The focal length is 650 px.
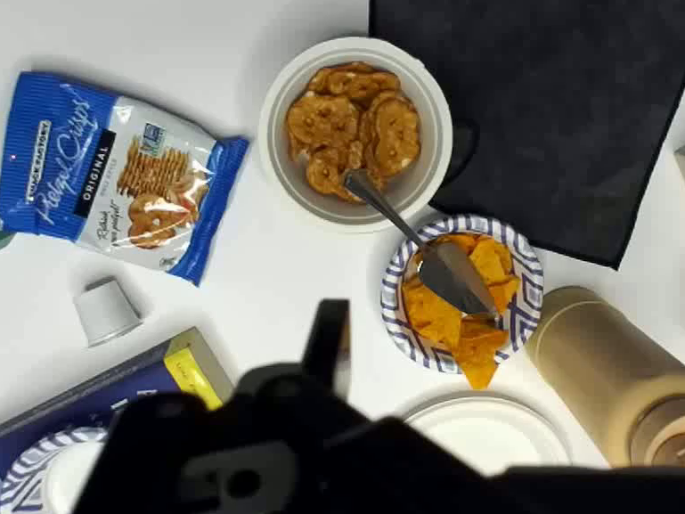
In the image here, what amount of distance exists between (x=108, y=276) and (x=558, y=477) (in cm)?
55.9

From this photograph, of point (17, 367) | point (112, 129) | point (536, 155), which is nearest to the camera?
point (112, 129)

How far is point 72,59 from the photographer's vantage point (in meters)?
0.554

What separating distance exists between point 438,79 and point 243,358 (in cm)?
31.1

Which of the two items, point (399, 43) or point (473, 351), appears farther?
point (473, 351)

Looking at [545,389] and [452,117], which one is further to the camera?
[545,389]

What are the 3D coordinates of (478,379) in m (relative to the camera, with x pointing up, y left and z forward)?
(-0.113, -0.127, 0.599)

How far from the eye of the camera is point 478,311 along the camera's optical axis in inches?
23.35

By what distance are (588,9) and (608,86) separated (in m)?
0.070

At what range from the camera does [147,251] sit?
1.860 feet

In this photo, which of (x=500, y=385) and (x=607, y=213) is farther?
(x=500, y=385)

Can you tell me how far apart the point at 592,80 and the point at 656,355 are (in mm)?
251

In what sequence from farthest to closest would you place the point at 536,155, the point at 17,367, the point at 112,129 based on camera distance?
the point at 17,367 > the point at 536,155 > the point at 112,129

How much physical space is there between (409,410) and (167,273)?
0.863 feet

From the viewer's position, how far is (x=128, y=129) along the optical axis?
21.40 inches

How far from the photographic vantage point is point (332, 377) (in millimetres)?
127

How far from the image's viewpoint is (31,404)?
0.631m

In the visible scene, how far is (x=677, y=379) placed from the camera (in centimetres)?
43.1

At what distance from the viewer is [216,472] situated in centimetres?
11.2

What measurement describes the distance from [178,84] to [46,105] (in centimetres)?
10.1

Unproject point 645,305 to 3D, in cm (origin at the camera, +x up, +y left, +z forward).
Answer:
(-4.8, -30.1, 62.8)

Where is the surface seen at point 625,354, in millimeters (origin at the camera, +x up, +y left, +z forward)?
(-74, -214, 479)

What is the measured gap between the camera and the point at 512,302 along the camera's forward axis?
0.598 metres
